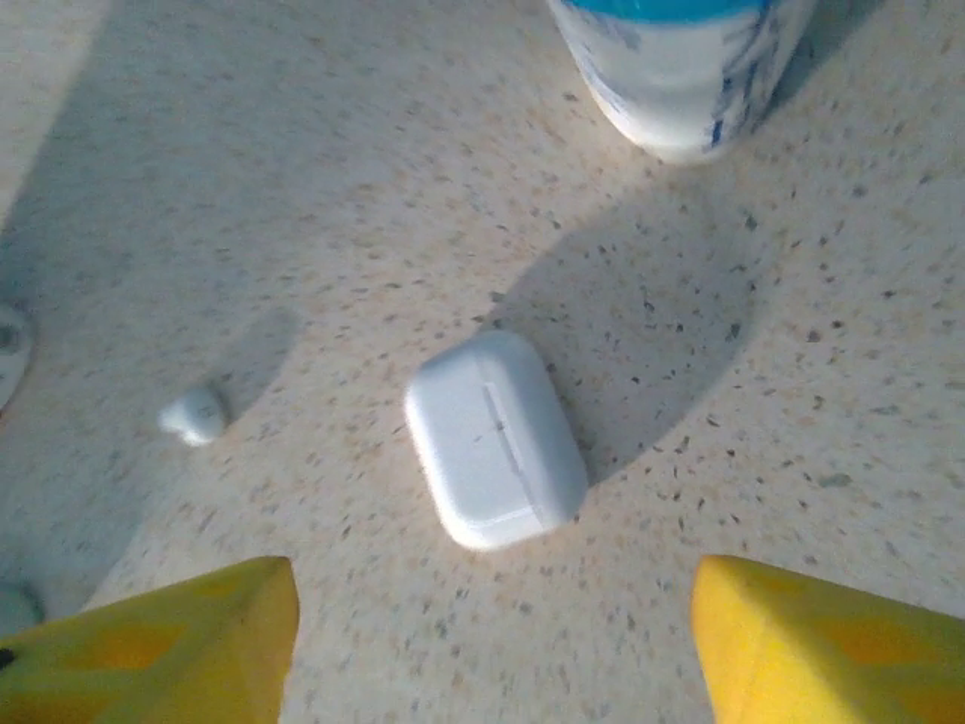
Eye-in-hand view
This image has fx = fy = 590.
Determine the 3D coordinates of the blue-topped white cup in the camera frame, defined as x right, y down, z forward, and express them in cm.
Answer:
[4.1, -6.1, 11.9]
